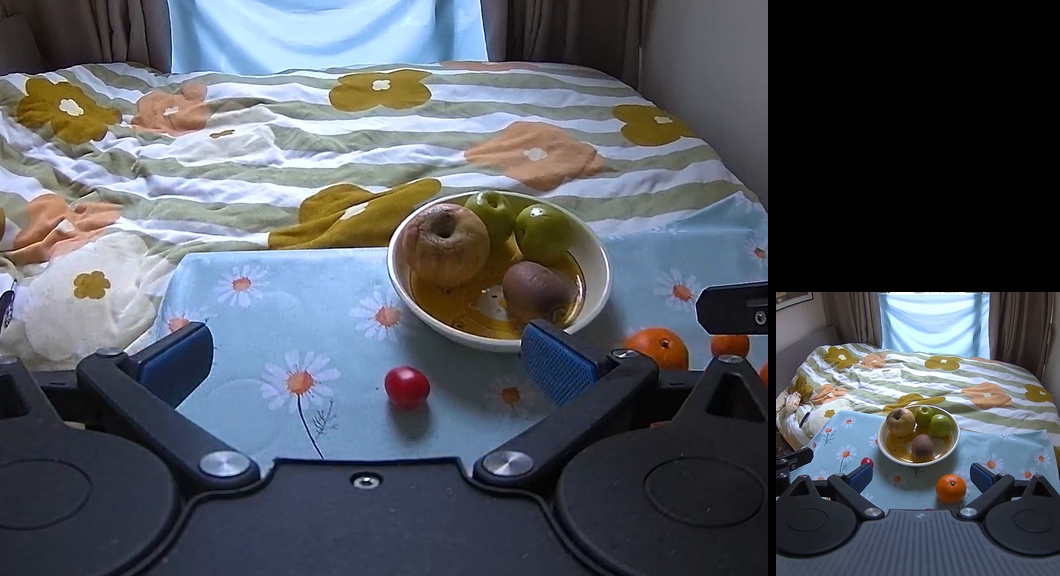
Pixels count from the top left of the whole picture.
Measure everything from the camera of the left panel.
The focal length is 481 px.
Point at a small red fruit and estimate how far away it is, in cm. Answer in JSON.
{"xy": [407, 387], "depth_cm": 32.0}
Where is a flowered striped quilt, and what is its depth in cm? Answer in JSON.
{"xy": [278, 157], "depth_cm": 101.4}
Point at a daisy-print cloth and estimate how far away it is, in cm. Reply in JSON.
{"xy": [278, 318], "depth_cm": 40.9}
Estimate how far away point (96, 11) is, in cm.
132.5
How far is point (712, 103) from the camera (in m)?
1.03
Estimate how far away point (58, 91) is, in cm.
111.3
